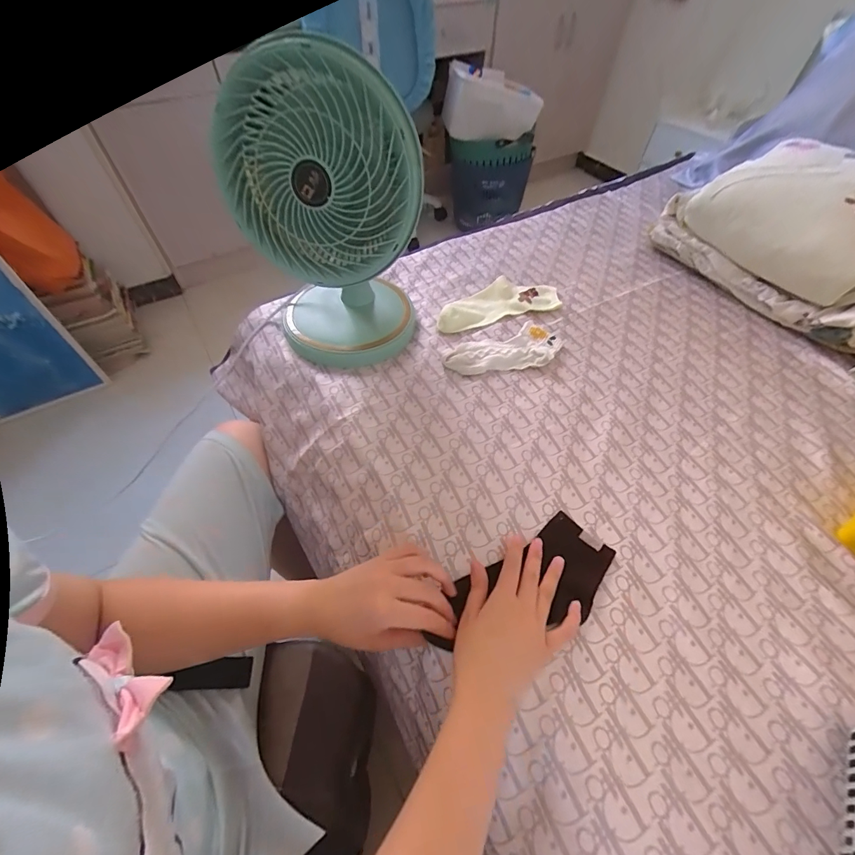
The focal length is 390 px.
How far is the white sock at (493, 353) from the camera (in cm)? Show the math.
Edge pixels: (452, 371), (556, 336)
Actual size ≈ 17.5 cm
Size in pixels = sqrt((556 - 452)^2 + (371 - 336)^2) = 110 px
Depth = focal length * actual size / size in pixels = 390 * 17.5 / 110 = 62.0 cm
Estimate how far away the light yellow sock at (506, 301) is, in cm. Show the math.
Edge pixels: (438, 317), (556, 288)
Actual size ≈ 21.3 cm
Size in pixels = sqrt((556 - 438)^2 + (317 - 288)^2) = 122 px
Depth = focal length * actual size / size in pixels = 390 * 21.3 / 122 = 68.1 cm
